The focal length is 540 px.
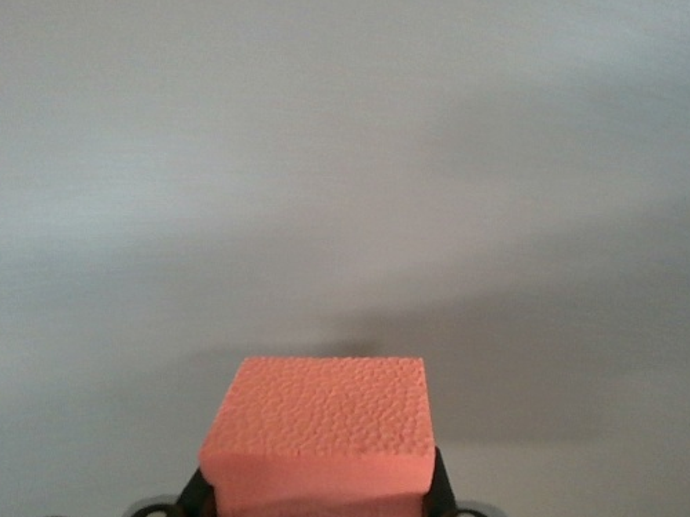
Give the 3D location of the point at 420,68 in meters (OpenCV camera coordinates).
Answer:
(0.028, -0.071, 0.202)

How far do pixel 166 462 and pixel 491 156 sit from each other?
0.648ft

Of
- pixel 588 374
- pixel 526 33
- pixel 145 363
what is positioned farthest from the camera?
pixel 145 363

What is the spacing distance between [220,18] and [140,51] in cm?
3.4

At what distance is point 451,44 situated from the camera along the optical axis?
200 millimetres

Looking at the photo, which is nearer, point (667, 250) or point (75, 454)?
point (667, 250)

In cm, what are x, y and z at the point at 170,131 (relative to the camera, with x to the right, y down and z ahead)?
(-6.9, -5.0, 21.6)

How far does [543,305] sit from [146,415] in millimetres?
181

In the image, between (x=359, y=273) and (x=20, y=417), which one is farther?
(x=20, y=417)

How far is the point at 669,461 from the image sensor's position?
0.720ft

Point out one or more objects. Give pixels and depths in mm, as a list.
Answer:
- orange block [322, 417]: 135 mm

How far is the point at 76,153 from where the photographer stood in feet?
0.729

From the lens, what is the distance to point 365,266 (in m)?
0.218

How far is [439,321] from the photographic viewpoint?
0.219m

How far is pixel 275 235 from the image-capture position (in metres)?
0.220

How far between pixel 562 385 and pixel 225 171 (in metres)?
0.164

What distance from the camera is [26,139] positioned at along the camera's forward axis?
223mm

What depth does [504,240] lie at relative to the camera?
210 millimetres
